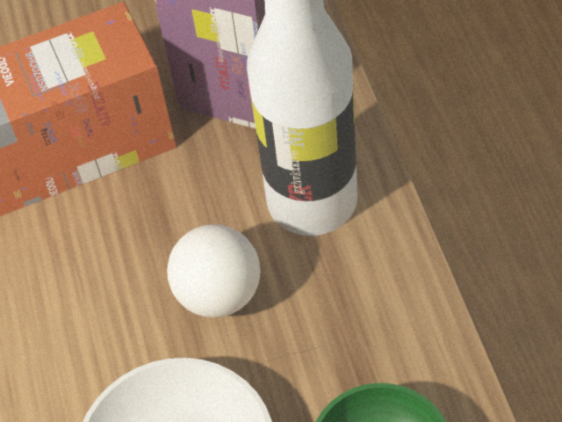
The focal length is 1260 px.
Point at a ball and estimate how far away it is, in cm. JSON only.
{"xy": [213, 271], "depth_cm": 74.4}
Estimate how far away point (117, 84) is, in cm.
78.6
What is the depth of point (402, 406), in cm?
73.1
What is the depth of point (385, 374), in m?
0.757
